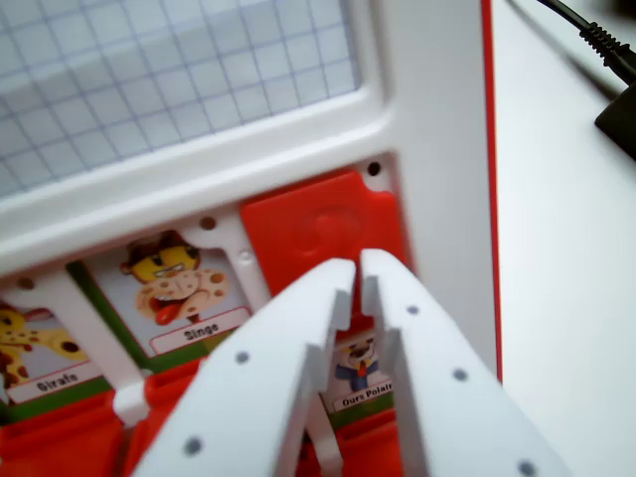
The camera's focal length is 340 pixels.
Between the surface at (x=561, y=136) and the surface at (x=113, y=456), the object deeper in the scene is the surface at (x=561, y=136).
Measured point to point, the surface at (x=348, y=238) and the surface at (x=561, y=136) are 16.9 centimetres apart.
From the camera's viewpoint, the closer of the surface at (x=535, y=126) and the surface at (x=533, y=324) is the surface at (x=533, y=324).
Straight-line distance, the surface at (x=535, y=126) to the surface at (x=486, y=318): 14.6 centimetres.
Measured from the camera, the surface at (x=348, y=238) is 6.5 centimetres away.
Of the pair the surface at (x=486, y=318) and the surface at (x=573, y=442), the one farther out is the surface at (x=573, y=442).
